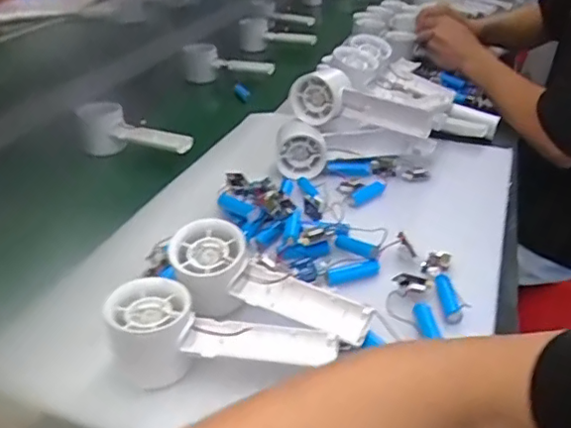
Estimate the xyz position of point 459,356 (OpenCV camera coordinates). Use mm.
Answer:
(84, 69, 284)

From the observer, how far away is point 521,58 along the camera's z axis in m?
1.256

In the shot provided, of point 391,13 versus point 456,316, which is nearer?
point 456,316

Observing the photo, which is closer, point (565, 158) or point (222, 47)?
point (565, 158)

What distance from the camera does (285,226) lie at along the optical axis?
0.545m

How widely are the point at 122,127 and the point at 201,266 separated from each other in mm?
373

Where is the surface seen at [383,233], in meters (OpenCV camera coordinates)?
(0.089, 0.018, 0.533)

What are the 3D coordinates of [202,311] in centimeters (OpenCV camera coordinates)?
(-6.5, 7.7, 46.3)

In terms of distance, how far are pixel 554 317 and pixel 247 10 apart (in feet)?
2.980

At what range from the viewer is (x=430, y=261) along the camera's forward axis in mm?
527

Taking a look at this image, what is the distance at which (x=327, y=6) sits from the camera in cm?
160.4

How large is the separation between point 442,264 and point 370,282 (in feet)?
0.234

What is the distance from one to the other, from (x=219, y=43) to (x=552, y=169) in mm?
687

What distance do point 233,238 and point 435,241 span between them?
0.362m

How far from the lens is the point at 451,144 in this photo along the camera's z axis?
2.530ft

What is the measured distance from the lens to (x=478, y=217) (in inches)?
28.86

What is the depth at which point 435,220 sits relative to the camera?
735mm

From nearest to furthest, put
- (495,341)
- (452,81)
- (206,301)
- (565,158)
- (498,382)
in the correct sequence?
(498,382) < (495,341) < (206,301) < (565,158) < (452,81)

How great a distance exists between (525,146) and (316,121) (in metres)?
0.331

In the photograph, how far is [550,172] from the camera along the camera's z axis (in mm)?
842

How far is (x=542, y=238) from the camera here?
1003mm

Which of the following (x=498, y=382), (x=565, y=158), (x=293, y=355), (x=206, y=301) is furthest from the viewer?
(x=565, y=158)

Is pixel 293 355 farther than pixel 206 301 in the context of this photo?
No
